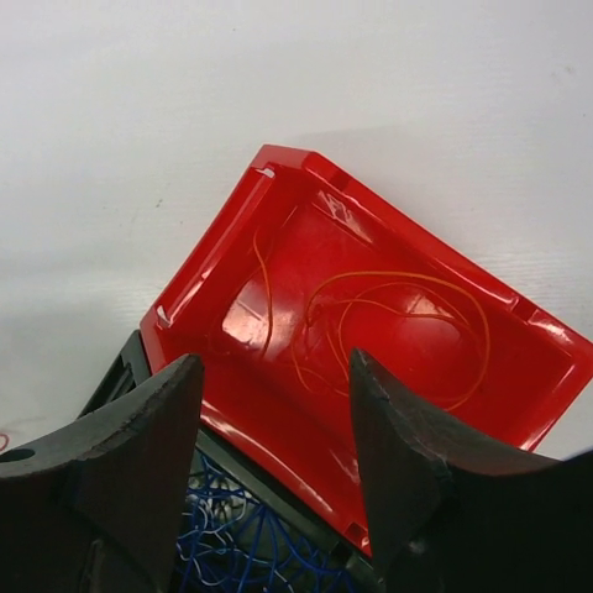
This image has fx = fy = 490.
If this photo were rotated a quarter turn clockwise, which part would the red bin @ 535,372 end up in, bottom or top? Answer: bottom
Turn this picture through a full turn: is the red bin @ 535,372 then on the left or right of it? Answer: right
